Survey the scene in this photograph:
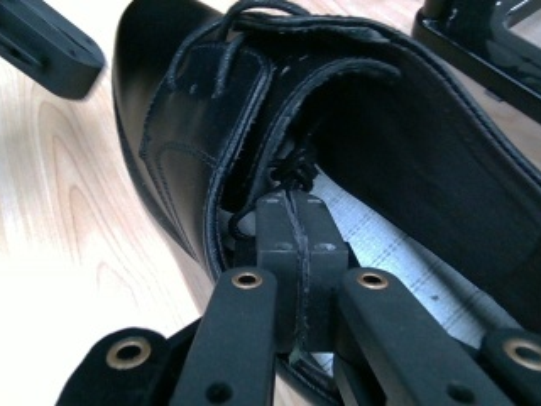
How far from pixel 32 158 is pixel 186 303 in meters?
0.155

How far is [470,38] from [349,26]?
150 millimetres

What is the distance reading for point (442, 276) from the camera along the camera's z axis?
16.0 centimetres

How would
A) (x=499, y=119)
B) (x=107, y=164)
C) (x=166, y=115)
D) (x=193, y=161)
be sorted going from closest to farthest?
(x=193, y=161)
(x=166, y=115)
(x=499, y=119)
(x=107, y=164)

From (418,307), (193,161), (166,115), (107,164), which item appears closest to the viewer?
(418,307)

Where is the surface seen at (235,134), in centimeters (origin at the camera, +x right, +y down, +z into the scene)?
(-0.9, -1.8, 9.5)

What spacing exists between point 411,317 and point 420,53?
2.70 inches

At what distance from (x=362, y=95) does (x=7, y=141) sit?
0.248 meters

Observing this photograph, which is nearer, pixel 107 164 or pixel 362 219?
pixel 362 219

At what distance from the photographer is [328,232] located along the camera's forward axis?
0.087 meters

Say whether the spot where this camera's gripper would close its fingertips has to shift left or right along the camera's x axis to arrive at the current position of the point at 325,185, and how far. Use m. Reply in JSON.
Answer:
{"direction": "right", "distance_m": 0.023}

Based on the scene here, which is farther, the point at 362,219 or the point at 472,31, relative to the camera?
the point at 472,31

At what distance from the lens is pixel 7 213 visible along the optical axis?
21.9 centimetres

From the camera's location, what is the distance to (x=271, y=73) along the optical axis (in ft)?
0.322

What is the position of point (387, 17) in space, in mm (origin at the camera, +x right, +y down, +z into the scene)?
(77, -122, 244)

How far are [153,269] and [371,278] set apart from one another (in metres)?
0.138

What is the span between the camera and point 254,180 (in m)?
0.108

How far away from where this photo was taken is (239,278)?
0.242ft

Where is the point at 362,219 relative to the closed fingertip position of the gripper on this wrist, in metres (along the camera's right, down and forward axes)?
(0.040, 0.001, 0.067)

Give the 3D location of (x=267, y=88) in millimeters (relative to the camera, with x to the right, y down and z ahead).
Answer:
(-1, -30, 97)

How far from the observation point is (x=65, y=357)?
172 millimetres

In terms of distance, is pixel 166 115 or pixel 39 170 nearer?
pixel 166 115

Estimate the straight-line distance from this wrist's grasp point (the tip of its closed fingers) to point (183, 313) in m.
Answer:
0.088

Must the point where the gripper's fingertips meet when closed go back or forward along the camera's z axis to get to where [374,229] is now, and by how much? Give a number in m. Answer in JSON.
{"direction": "forward", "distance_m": 0.064}

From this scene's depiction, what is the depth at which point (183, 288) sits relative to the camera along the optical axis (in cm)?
17.8

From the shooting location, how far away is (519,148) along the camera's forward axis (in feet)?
0.606

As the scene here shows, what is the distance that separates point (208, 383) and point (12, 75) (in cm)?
33.5
